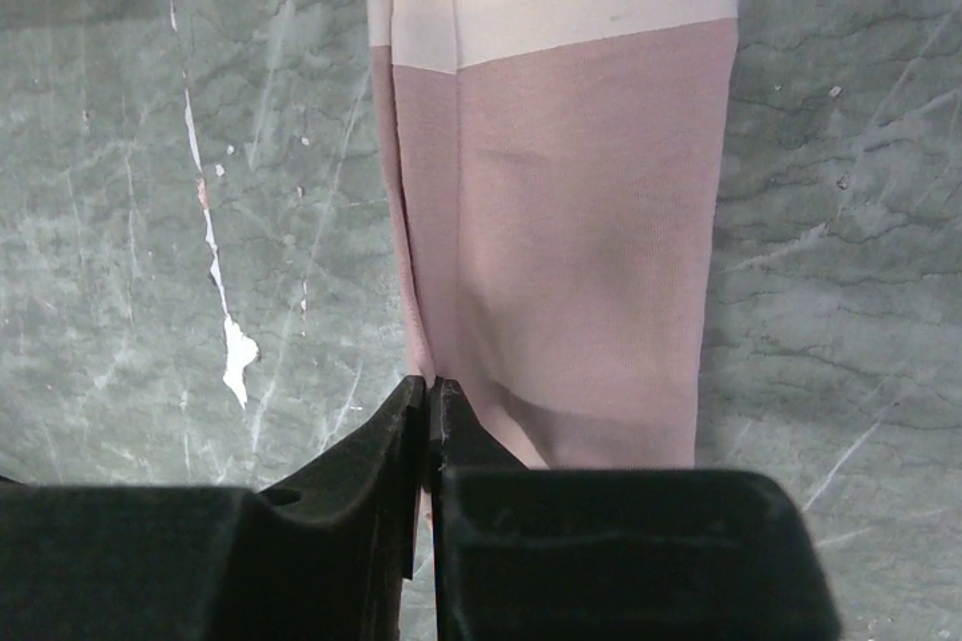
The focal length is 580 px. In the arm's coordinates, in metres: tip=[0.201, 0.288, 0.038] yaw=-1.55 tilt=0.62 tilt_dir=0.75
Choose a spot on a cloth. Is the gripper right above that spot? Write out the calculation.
Cloth: pixel (551, 99)
Going straight down, the gripper lands at: (464, 356)
Gap right in the picture ≈ 0.019 m
Gap up in the picture ≈ 0.069 m
Picture right, in the arm's axes = (cos(yaw), sin(yaw)) = (cos(-1.55), sin(-1.55)) = (0.021, -1.000)
Picture up, in the arm's axes = (-sin(yaw), cos(yaw)) = (1.000, 0.021)
Move = gap right · picture right + gap up · picture up = 0.019 · (0.021, -1.000) + 0.069 · (1.000, 0.021) = (0.069, -0.018) m
Goal = tip + move = (0.201, 0.288) + (0.069, -0.018) = (0.270, 0.270) m
Distance to move = √(0.069² + (-0.018)²) = 0.071 m
Lined up (within 0.02 m)? 0.071 ≥ 0.02, so no
